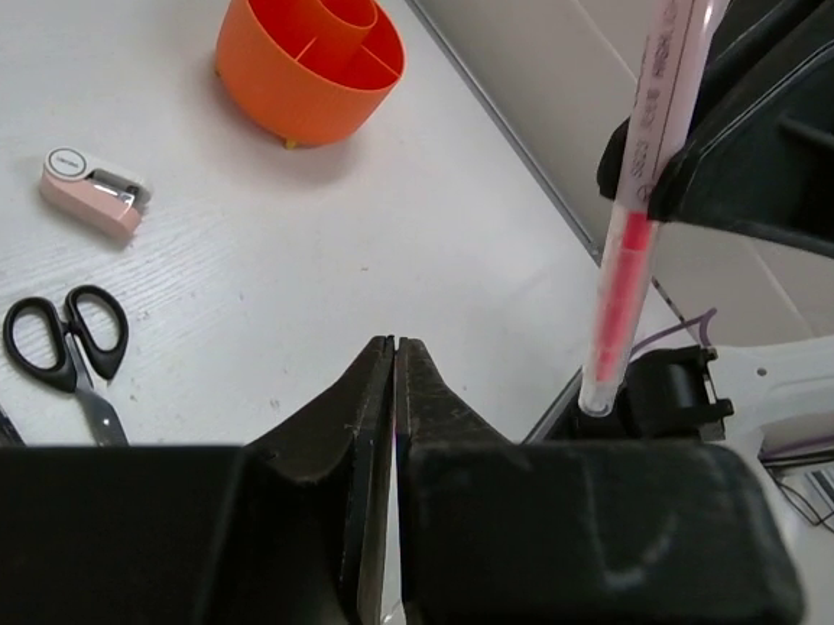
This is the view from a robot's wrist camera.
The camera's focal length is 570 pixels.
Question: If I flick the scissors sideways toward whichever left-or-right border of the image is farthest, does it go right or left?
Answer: right

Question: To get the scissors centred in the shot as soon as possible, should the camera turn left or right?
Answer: left

